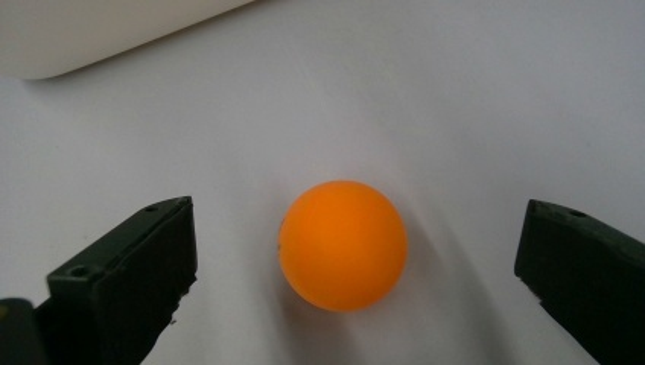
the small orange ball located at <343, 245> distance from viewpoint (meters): 0.091
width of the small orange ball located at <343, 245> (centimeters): 3.8
